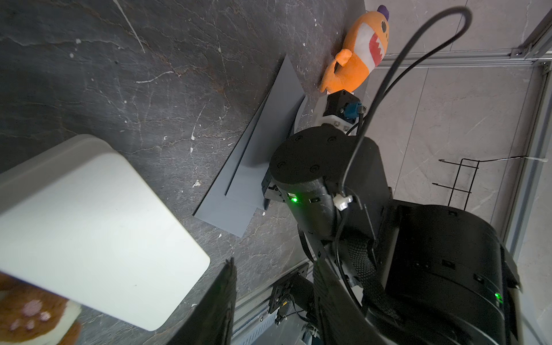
Input: In the wrist camera image, what side-to-side and up-down translation aligns the tool tip with the grey sheet at (286, 96), in inches? Reply in plain English.
Output: 0.7 inches to the right and 1.5 inches up, then it's aligned.
Input: How far forward along the approach axis does the grey sheet at (286, 96) sit relative to the gripper's fingertips, in inches? Tell me briefly.
Output: Looks like 10.9 inches.
